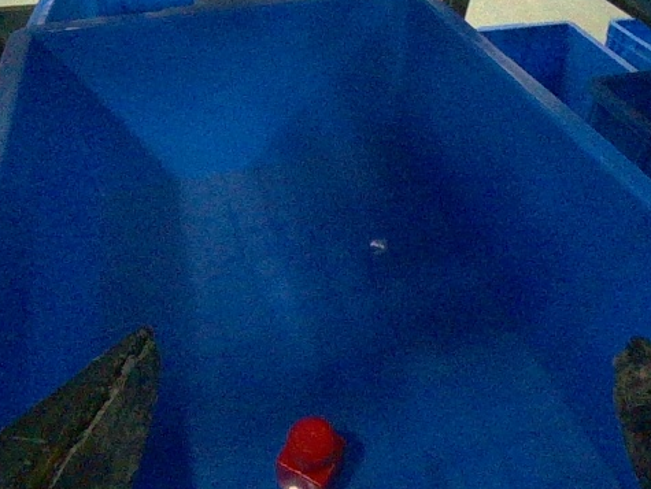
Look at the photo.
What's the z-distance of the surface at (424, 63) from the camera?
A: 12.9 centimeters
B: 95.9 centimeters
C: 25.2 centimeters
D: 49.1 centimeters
D: 49.1 centimeters
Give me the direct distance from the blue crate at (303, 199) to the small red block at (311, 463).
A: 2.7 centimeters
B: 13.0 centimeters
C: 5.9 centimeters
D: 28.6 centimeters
D: 28.6 centimeters
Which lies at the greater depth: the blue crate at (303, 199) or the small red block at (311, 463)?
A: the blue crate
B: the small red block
A: the blue crate
